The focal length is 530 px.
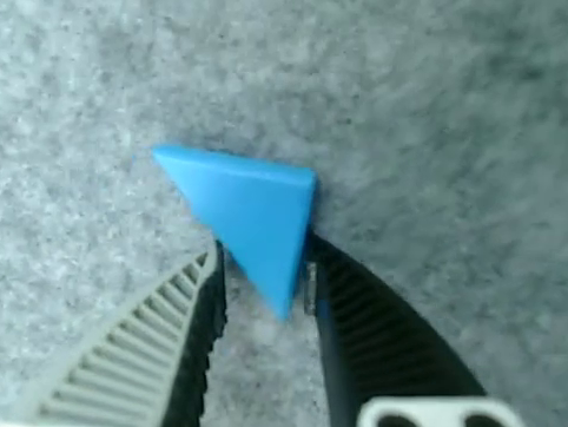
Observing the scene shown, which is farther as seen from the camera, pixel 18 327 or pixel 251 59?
pixel 18 327

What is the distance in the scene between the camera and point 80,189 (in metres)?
0.15

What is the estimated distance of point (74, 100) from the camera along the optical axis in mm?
147

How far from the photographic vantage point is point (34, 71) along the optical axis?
5.73 inches

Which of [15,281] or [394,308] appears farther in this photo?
[15,281]

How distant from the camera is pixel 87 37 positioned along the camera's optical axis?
142 millimetres

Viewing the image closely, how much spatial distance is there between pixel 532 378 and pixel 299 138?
10.1 cm

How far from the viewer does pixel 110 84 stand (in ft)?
0.48

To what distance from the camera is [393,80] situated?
0.459 feet

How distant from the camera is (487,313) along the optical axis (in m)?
0.16

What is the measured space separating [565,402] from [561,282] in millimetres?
40

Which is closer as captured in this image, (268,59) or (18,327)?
(268,59)

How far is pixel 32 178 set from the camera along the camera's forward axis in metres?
0.15

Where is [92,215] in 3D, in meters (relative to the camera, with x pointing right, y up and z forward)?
(-0.057, 0.000, 0.158)

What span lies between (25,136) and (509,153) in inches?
5.32

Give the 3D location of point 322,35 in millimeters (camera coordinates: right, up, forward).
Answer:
(10, 47, 138)

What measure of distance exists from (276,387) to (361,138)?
0.08 meters

